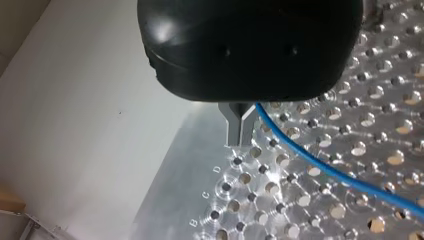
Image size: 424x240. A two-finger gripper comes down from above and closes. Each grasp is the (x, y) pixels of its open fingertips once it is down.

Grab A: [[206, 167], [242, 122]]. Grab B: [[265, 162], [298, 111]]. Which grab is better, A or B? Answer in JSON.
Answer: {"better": "B", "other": "misses"}

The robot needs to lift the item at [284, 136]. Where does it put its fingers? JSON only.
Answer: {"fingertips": [[273, 180], [316, 112]]}

